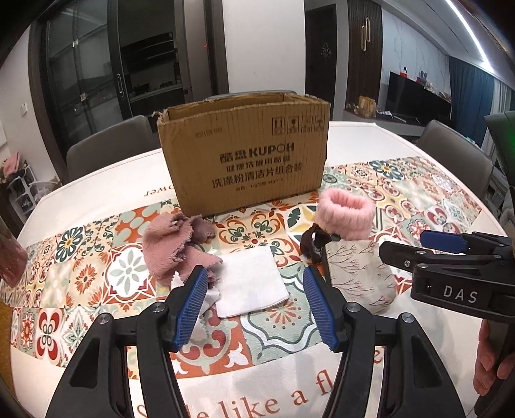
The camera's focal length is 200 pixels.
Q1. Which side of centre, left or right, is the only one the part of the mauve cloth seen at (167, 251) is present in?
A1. left

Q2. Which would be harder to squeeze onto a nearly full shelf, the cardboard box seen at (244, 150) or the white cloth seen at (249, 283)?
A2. the cardboard box

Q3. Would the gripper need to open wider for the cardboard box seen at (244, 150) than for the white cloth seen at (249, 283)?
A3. yes

